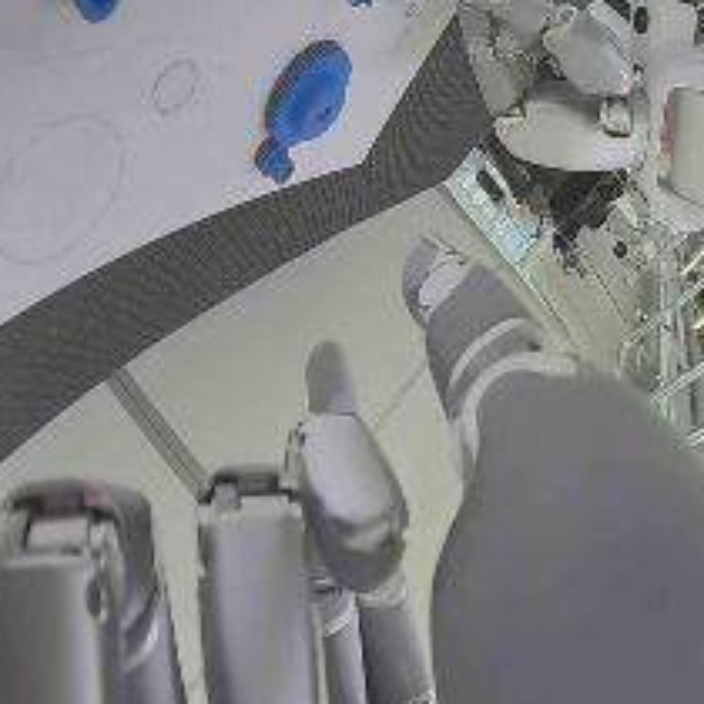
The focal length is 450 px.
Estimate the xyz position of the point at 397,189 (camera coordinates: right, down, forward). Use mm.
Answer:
(60, -186, 635)

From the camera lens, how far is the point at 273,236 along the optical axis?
1.407 feet

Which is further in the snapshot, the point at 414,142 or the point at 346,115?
the point at 414,142

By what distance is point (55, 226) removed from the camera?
193 millimetres

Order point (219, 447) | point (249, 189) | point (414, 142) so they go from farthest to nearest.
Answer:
point (219, 447), point (414, 142), point (249, 189)

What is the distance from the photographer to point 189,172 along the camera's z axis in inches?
10.08

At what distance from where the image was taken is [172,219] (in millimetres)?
273

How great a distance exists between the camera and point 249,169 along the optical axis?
0.30m

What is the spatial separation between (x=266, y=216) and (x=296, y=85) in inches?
5.51

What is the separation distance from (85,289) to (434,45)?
0.31 metres

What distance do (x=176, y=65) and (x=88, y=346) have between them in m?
0.17

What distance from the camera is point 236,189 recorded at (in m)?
0.31

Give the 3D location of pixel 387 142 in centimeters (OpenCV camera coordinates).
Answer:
(3.2, -17.9, 47.0)

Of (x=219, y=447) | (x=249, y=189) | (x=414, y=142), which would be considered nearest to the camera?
(x=249, y=189)

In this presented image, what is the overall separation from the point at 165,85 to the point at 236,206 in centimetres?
14.0

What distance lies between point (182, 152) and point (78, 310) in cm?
9.6

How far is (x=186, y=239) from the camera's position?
1.018 ft

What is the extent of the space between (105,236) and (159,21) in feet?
0.33

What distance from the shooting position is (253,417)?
109.3cm

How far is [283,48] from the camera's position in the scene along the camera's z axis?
239 mm

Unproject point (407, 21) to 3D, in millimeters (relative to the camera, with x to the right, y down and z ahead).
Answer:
(33, -197, 308)

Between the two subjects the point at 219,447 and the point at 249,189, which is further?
the point at 219,447

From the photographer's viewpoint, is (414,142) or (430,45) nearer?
(430,45)
